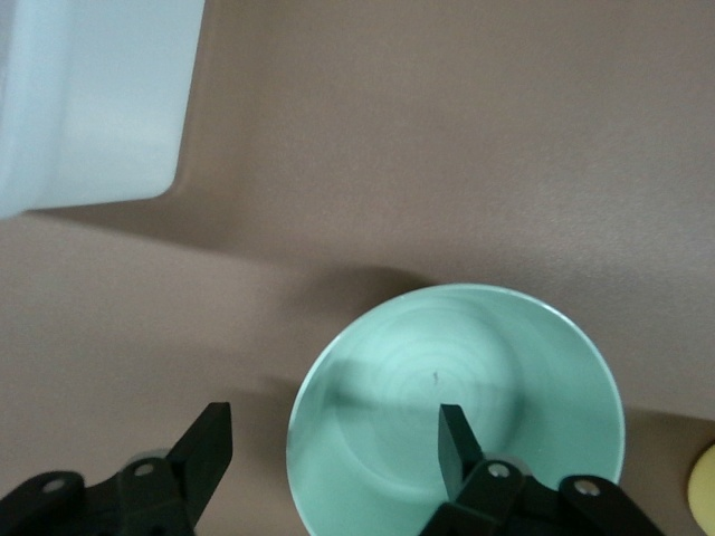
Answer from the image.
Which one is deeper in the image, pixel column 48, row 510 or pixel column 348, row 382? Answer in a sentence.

Of the two, pixel column 348, row 382 and pixel column 48, row 510, the farther is pixel column 348, row 382.

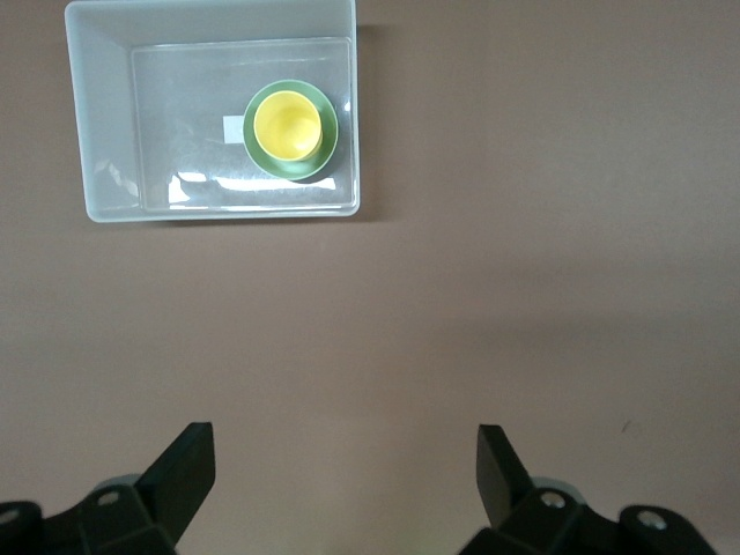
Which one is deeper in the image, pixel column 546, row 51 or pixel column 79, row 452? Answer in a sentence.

Of the two, pixel column 79, row 452 and pixel column 546, row 51, the farther is pixel column 79, row 452.

